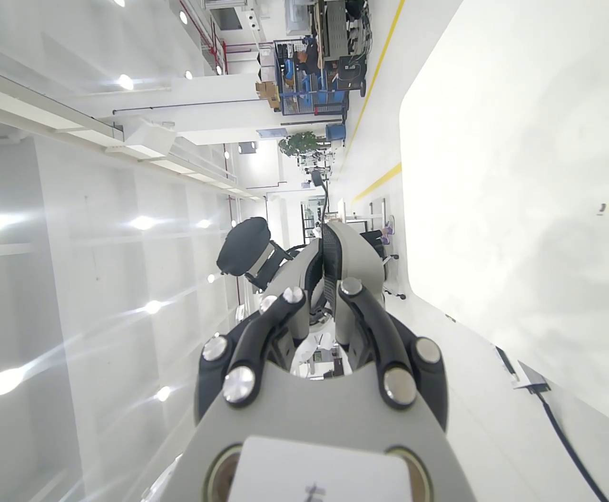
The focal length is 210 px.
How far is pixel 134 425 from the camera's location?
3724 millimetres

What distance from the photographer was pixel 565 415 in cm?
84.1

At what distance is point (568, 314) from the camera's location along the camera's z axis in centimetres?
24.2

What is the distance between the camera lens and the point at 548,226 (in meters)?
0.257

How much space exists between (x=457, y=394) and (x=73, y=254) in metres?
5.499

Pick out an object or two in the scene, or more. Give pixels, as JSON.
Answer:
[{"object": "zip tie", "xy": [325, 199]}, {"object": "cable", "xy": [567, 442]}]

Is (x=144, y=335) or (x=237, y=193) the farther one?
(x=237, y=193)

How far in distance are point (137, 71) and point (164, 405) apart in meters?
7.036

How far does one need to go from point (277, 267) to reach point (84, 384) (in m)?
5.195

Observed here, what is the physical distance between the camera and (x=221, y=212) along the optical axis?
713.9 cm

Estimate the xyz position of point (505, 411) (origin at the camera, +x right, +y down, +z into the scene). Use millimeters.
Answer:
(998, 966, 1153)

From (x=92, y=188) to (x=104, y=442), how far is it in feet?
13.814

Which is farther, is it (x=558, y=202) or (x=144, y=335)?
(x=144, y=335)

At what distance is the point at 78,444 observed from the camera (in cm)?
298.8

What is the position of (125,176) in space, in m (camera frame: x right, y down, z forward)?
(-4.163, -1.237, 4.470)

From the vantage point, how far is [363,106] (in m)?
3.699

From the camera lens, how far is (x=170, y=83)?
16.543 ft

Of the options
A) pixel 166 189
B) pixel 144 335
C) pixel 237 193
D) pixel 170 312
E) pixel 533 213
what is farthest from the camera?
pixel 237 193
